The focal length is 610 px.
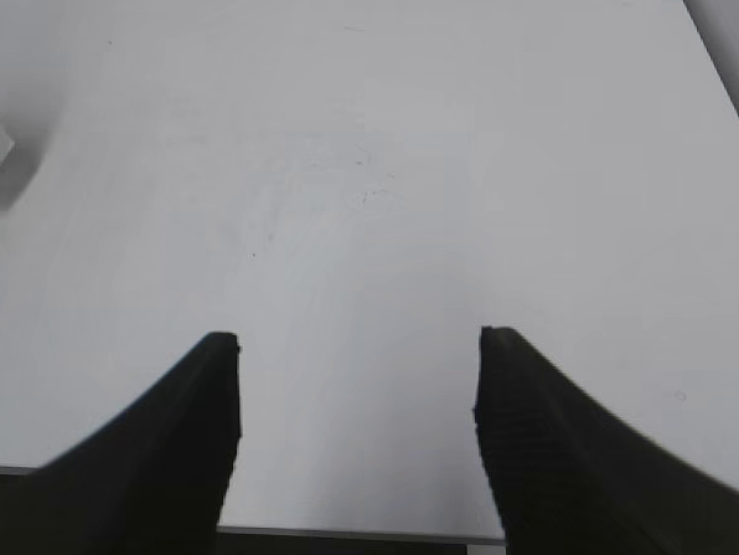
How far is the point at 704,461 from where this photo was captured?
350 mm

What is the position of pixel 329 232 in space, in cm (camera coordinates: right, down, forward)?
(-2.9, -3.2, 43.4)

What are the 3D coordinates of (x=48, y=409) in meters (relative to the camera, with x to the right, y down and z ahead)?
(-0.185, 0.076, 0.358)

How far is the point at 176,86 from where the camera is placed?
1.703 feet

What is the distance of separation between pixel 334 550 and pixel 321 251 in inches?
7.42

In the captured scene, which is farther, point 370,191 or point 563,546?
point 370,191

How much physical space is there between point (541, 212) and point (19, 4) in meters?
0.532

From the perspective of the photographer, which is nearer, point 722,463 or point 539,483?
point 539,483

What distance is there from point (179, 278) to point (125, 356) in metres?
0.062

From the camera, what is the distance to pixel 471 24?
0.580 metres

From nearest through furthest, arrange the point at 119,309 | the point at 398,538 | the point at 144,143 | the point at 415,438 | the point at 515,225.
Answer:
the point at 398,538
the point at 415,438
the point at 119,309
the point at 515,225
the point at 144,143

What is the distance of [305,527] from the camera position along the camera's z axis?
327mm

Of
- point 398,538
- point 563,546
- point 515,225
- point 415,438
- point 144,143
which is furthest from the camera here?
point 144,143

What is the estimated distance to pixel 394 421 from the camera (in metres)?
0.358

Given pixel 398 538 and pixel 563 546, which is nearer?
pixel 563 546

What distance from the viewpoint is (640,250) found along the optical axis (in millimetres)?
431

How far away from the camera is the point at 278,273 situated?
413mm

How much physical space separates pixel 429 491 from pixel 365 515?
0.037 metres

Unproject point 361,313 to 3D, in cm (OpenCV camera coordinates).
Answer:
(-0.5, 2.3, 39.8)

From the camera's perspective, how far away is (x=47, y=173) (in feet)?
1.509

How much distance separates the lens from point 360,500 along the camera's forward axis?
1.096 ft

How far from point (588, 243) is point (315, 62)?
287mm

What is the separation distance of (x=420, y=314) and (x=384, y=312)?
0.077 feet
